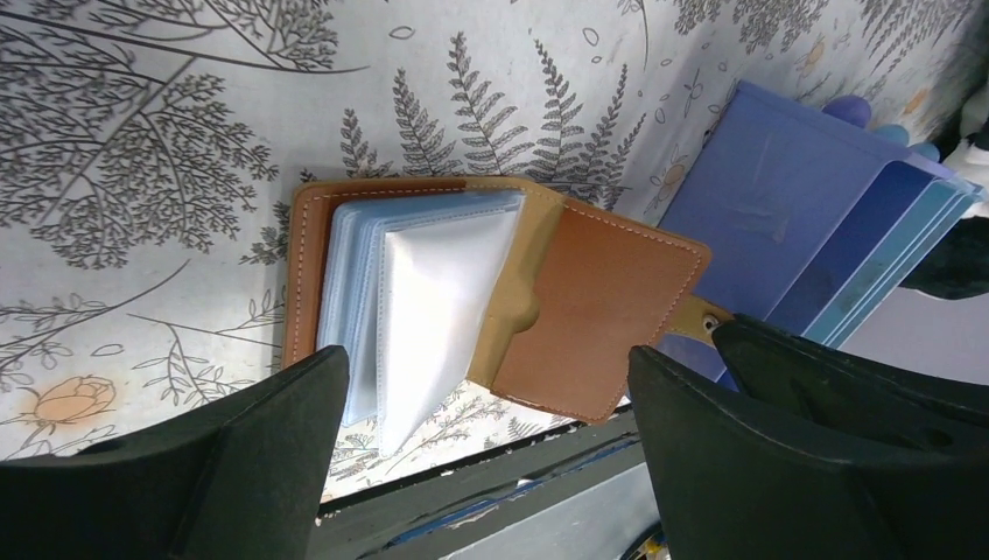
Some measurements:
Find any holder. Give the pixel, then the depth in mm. (608, 303), 201 mm
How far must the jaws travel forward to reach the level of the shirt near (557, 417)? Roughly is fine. I can't tell, because I don't see any shirt.
